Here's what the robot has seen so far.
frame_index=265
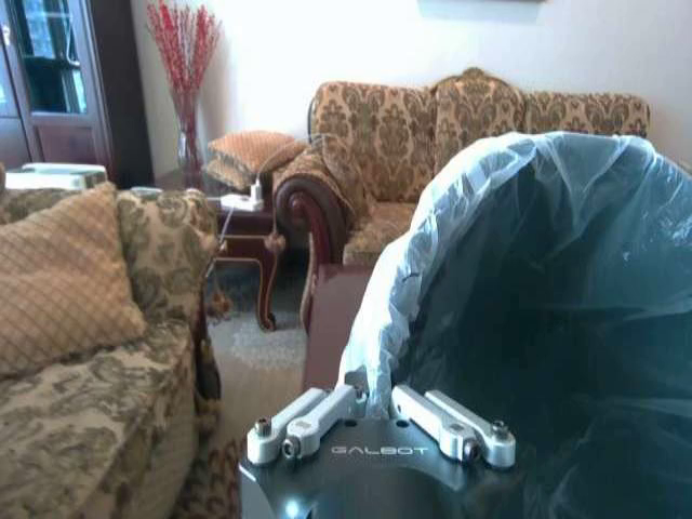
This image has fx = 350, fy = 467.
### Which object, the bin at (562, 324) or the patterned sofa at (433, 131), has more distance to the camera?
the patterned sofa

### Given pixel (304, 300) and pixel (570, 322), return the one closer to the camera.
pixel (570, 322)

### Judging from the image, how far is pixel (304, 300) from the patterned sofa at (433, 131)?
109.6cm

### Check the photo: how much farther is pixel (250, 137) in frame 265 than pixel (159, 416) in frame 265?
121.0cm

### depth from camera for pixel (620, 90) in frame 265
225.8cm

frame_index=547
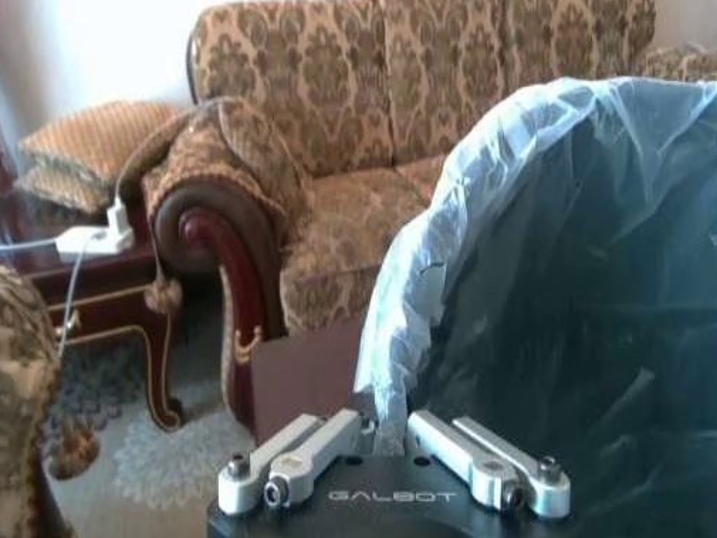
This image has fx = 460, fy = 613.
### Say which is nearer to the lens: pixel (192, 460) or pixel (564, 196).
pixel (564, 196)

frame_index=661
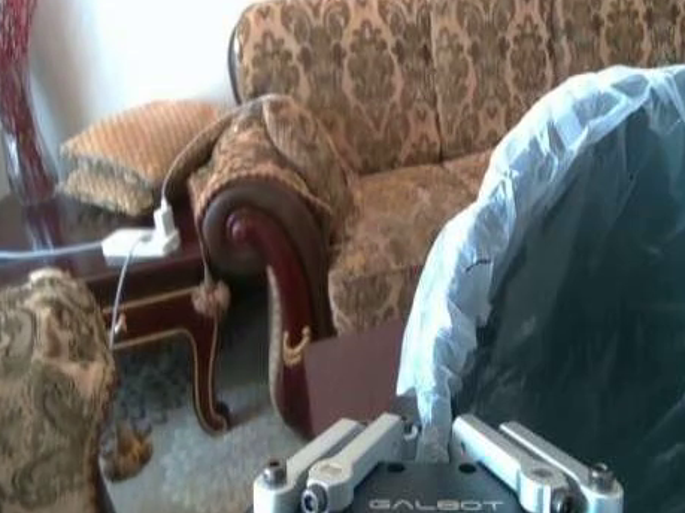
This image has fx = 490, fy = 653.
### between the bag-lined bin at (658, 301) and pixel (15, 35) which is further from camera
pixel (15, 35)

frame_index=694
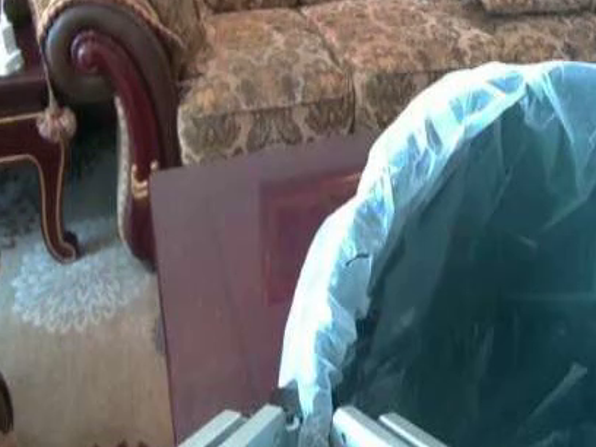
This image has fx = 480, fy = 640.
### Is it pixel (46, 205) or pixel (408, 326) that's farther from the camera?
pixel (46, 205)

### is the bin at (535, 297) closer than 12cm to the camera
no

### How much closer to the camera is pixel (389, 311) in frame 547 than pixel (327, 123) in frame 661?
163.3cm

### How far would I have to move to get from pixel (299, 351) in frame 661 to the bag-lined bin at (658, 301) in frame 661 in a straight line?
118.8cm

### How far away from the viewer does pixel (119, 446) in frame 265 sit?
70.6cm

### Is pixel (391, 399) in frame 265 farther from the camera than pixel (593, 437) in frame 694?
no

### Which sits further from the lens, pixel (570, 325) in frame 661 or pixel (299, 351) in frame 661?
pixel (299, 351) in frame 661

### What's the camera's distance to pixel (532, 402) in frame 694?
27.6cm

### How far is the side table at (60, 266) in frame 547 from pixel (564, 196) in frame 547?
137.9cm

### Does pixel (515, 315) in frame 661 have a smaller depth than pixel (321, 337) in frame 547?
yes

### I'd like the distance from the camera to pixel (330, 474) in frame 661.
14.7cm

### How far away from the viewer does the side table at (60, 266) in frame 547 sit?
125.6cm

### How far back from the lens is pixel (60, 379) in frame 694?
120.3cm

